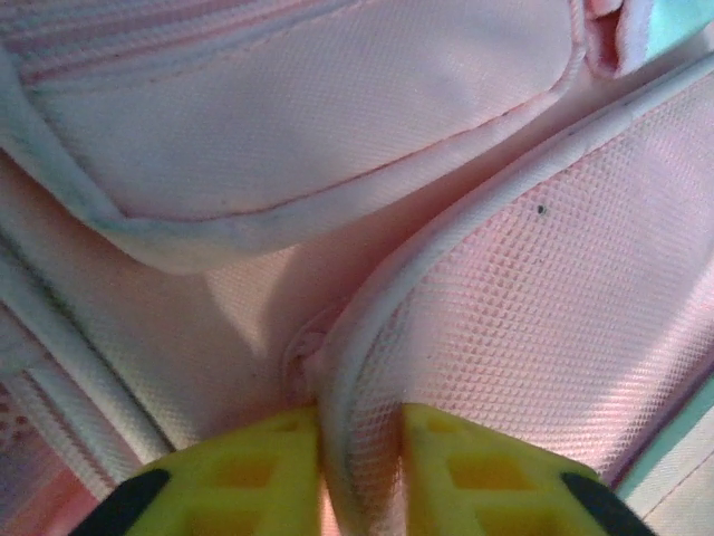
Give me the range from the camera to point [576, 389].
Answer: 11.4 cm.
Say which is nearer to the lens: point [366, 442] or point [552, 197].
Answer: Point [366, 442].
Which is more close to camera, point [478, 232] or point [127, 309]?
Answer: Point [127, 309].
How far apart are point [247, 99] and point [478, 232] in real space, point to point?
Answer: 5.5 cm.
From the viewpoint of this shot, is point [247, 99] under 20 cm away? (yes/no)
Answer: Yes.
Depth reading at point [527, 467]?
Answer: 6.4 cm.
